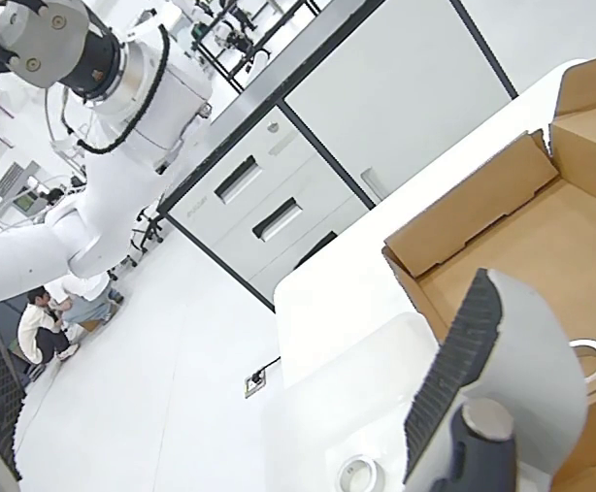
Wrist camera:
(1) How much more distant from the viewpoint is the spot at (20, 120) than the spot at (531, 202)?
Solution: 497.4 centimeters
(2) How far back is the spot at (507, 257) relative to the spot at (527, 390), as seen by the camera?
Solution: 46.0 centimeters
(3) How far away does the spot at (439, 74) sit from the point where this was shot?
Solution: 98.6 centimeters
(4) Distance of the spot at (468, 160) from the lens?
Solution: 73.4 centimeters
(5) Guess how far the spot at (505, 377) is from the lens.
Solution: 8.6 centimeters
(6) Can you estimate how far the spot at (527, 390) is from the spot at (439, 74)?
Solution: 100.0 centimeters
